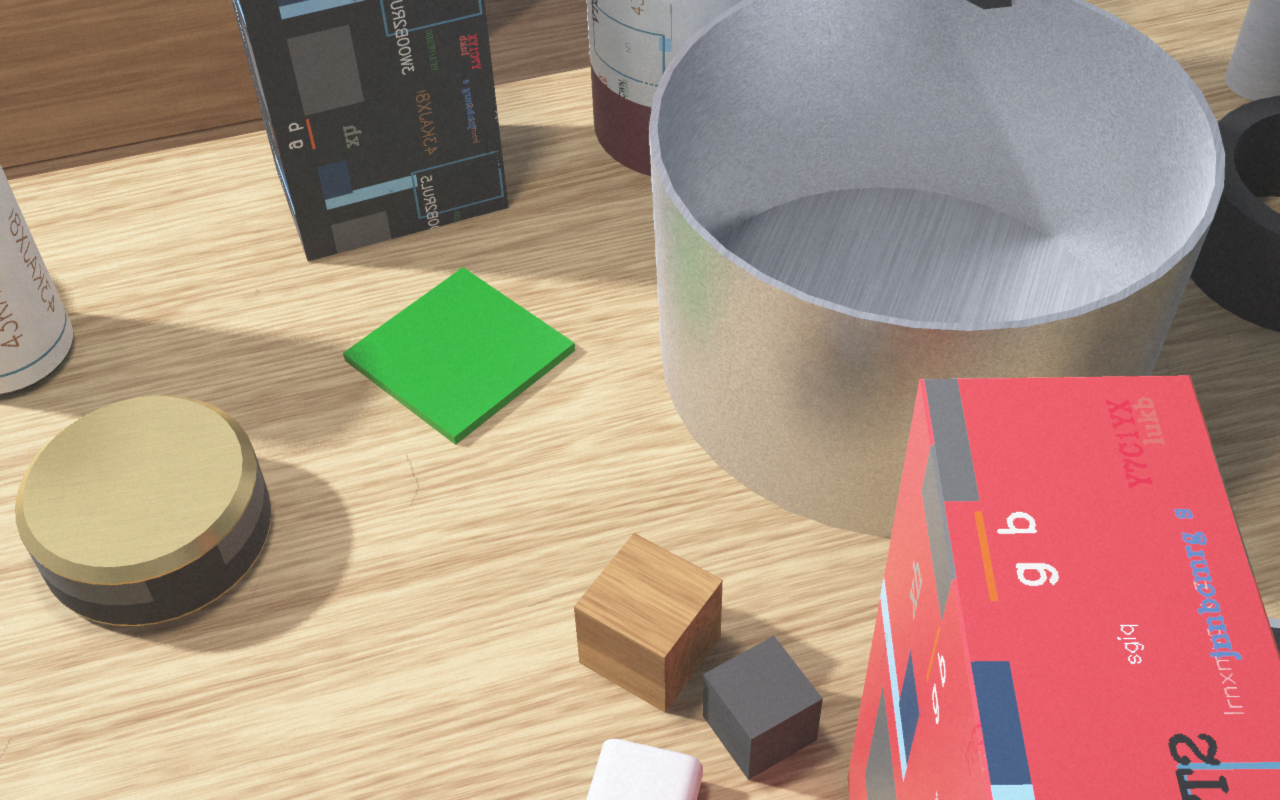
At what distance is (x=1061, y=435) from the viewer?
12.97 inches

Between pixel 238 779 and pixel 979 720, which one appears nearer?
pixel 979 720

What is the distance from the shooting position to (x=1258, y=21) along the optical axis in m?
0.689

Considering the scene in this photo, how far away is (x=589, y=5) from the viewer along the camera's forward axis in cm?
65.3

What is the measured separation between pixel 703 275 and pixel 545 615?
13.4cm

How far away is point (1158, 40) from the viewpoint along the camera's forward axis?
0.748m

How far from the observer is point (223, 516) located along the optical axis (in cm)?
52.4

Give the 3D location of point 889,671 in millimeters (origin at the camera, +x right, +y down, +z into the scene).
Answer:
(66, 71, 394)

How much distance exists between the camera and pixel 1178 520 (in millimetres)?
314

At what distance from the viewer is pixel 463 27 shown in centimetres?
59.9

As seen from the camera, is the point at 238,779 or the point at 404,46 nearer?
the point at 238,779

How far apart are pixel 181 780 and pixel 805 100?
1.187ft

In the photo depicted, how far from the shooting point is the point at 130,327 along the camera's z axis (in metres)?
0.633

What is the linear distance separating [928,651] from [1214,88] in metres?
0.488

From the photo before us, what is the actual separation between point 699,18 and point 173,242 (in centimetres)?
25.2

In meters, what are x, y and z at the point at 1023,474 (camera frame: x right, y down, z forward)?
(0.082, 0.016, 0.323)
